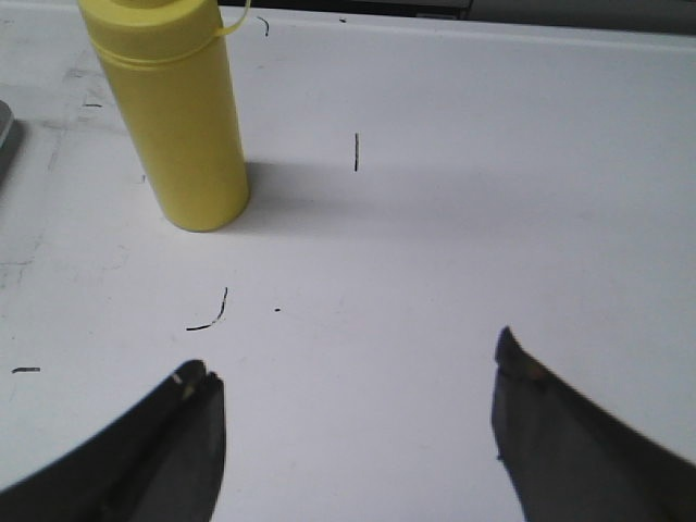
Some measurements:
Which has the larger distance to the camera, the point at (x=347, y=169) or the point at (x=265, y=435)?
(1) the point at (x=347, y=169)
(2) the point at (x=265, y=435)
1
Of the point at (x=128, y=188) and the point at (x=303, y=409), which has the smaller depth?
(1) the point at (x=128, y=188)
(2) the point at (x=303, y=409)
2
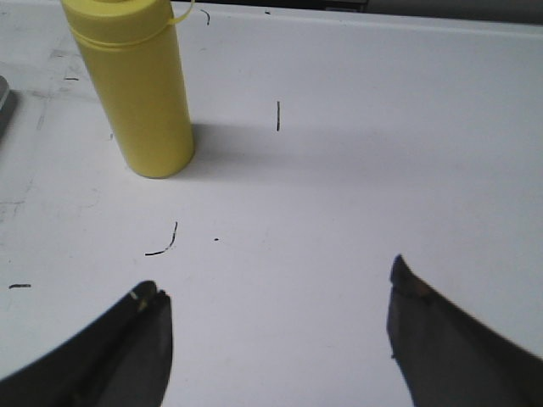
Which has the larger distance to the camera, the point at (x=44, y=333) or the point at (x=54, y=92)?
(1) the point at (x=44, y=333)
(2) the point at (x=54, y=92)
2
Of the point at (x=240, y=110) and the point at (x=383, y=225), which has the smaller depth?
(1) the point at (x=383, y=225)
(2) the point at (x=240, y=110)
1
